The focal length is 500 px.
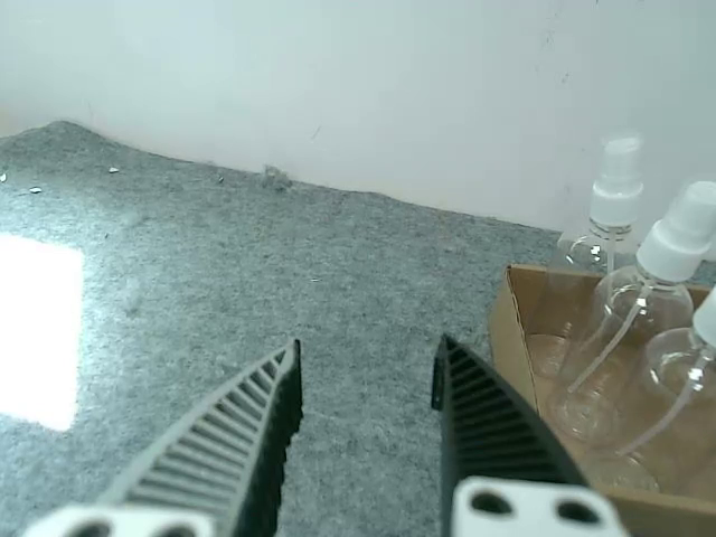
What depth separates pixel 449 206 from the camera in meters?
0.484

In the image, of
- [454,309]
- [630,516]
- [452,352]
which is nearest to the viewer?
[452,352]

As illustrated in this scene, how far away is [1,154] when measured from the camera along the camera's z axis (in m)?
0.491

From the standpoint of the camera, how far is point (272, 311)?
343mm

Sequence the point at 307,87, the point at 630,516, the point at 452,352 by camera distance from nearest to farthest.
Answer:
the point at 452,352
the point at 630,516
the point at 307,87

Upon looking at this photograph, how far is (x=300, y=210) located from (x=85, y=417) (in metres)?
0.250

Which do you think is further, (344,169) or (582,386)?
(344,169)

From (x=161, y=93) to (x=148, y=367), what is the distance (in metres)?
0.310

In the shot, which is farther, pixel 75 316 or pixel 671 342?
pixel 75 316

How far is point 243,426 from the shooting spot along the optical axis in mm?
94

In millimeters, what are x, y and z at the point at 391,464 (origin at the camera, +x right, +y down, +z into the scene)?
(17, 98, 256)

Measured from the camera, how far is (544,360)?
32.6 cm

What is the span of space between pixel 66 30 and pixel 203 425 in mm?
527

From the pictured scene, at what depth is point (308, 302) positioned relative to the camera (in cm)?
35.4

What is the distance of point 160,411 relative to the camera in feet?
0.890

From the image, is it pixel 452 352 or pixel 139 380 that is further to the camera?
pixel 139 380

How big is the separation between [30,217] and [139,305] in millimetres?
157

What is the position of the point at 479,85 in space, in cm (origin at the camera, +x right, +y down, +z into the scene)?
(10.1, -15.3, 41.7)

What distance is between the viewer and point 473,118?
433 mm

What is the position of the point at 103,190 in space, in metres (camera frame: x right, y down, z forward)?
(-0.229, -0.072, 0.457)

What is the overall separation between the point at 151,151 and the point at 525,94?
373 millimetres

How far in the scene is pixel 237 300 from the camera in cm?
35.0
